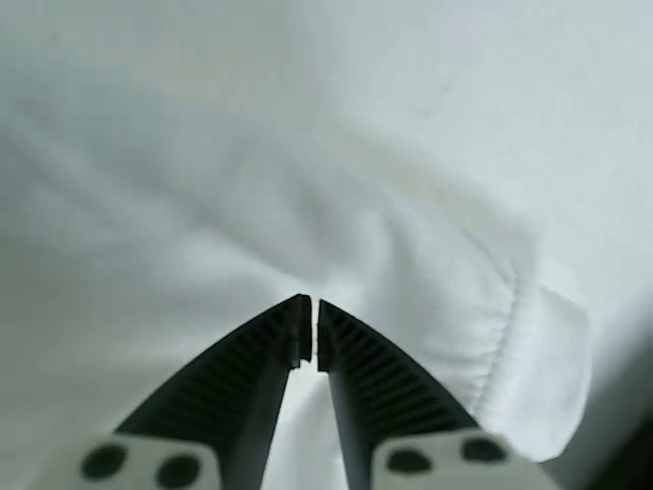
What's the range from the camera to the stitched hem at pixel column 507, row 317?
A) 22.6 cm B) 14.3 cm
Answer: B)
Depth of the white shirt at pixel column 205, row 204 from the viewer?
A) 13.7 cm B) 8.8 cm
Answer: A)
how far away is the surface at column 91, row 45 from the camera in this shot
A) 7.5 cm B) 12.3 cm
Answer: B)
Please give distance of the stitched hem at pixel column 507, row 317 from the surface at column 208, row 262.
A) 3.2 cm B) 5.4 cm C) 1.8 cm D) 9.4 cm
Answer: D)
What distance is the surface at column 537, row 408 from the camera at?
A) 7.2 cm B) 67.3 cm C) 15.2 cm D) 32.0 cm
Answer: C)
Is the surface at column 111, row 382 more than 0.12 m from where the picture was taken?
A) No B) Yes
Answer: B)
